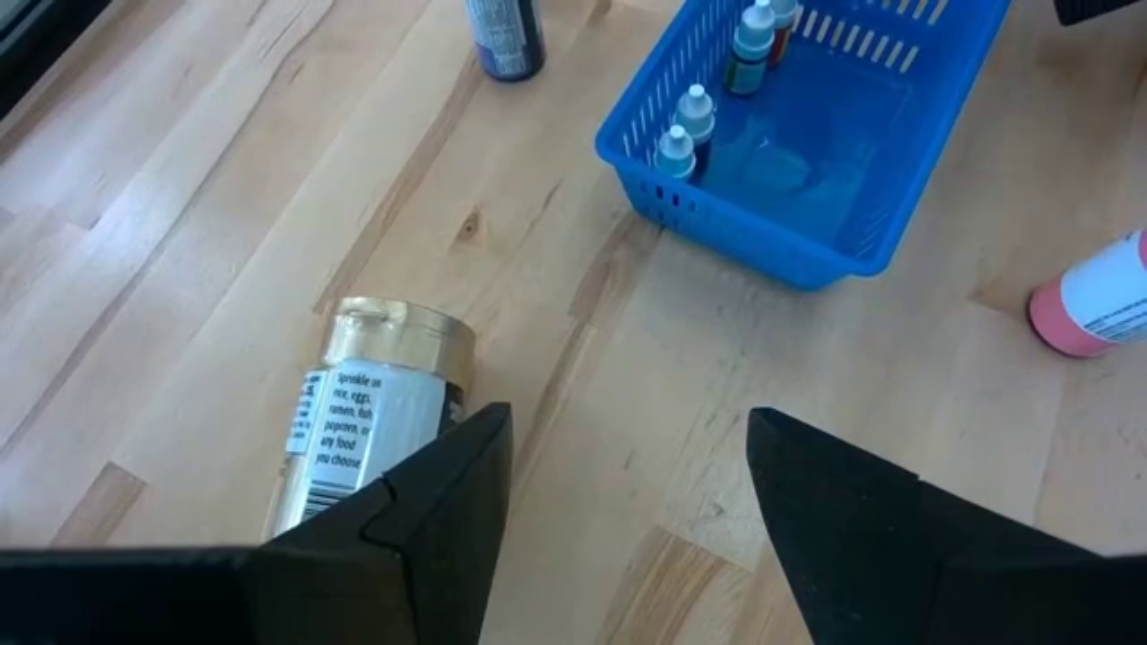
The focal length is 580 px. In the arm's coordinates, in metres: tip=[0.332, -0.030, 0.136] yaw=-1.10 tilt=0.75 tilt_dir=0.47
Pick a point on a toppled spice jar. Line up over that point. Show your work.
Toppled spice jar: at (368, 416)
Where the gripper would land: (607, 505)
Offset right in the image: about -0.079 m
Offset up in the image: about 0.022 m
Image right, in the arm's axes = (cos(yaw), sin(yaw)) = (cos(-1.10), sin(-1.10)) = (0.454, -0.891)
Image up, in the arm's axes = (-sin(yaw), cos(yaw)) = (0.891, 0.454)
Move = offset right * image right + offset up * image up = -0.079 * (0.454, -0.891) + 0.022 * (0.891, 0.454) = (-0.016, 0.080) m
Target = tip + move = (0.332, -0.030) + (-0.016, 0.080) = (0.316, 0.050) m
Distance to move = sqrt((-0.016)^2 + 0.080^2) = 0.082 m
Already lined up (within 0.02 m)? 0.082 >= 0.02, so no
